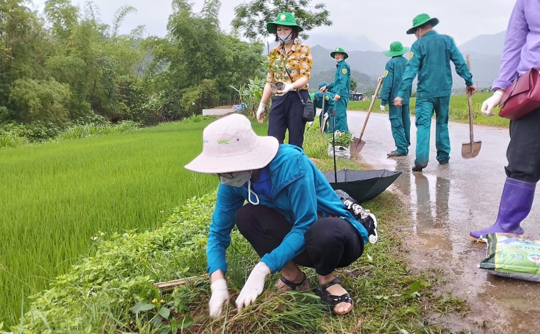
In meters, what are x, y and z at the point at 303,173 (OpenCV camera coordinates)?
(0.13, 0.03, 1.57)

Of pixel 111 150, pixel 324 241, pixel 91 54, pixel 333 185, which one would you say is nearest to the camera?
pixel 324 241

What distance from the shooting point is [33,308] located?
1.62 metres

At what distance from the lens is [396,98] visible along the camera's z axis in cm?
458

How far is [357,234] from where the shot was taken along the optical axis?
168 centimetres

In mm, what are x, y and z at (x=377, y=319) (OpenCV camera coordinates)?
(439, 626, 1647)

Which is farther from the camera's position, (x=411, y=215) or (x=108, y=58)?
(x=108, y=58)

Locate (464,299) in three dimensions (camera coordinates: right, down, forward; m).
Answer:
(0.85, 0.58, 1.76)

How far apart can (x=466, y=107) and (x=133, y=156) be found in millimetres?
10979

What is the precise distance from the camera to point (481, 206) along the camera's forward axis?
9.98ft

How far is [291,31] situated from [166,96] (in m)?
18.6

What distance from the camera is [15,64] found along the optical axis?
1295 centimetres

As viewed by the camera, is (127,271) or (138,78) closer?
(127,271)

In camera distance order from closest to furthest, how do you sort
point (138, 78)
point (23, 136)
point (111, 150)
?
point (111, 150) < point (23, 136) < point (138, 78)

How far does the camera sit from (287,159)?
1594mm

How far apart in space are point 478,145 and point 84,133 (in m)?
12.0

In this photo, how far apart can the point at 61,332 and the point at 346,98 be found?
612 centimetres

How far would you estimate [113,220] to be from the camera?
2.89m

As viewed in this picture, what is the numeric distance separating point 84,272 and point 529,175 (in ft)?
7.68

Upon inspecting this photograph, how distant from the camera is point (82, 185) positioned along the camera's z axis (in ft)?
13.3

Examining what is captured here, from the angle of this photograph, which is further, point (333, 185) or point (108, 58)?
point (108, 58)

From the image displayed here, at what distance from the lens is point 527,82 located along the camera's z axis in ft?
6.57

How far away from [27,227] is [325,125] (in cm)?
696
